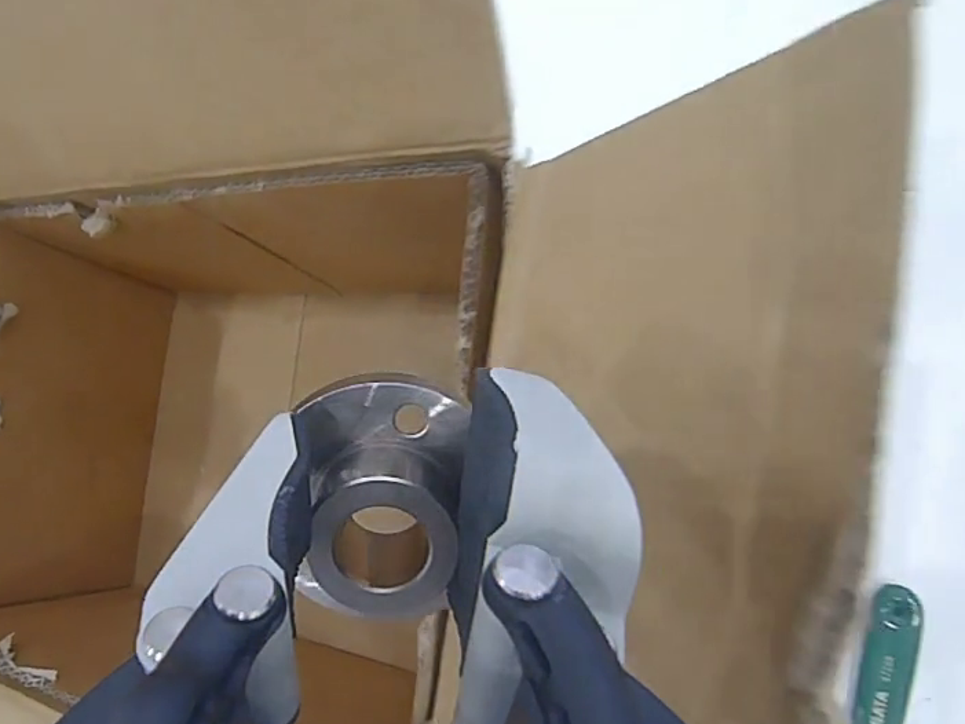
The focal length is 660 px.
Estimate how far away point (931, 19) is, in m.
0.287
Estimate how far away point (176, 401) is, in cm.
48.2
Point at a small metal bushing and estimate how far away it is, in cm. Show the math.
Location: (383, 442)
Edges: (364, 616), (384, 375)
Size in pixels = √((384 - 364)² + (616 - 375)²) = 242 px
Real size ≈ 4.6 cm
Depth = focal length × real size / size in pixels = 660 × 4.6 / 242 = 12.5 cm
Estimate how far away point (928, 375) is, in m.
0.284
